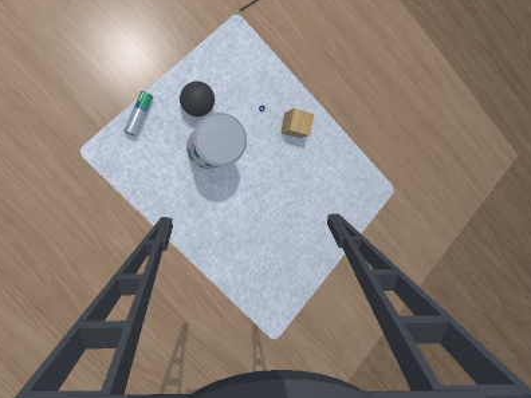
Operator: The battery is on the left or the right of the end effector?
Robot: left
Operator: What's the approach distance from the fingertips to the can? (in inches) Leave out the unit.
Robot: 9.4
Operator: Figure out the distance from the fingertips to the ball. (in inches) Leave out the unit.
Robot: 12.6
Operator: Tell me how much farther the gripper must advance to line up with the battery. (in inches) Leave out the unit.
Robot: 12.5
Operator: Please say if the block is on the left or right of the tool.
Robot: right
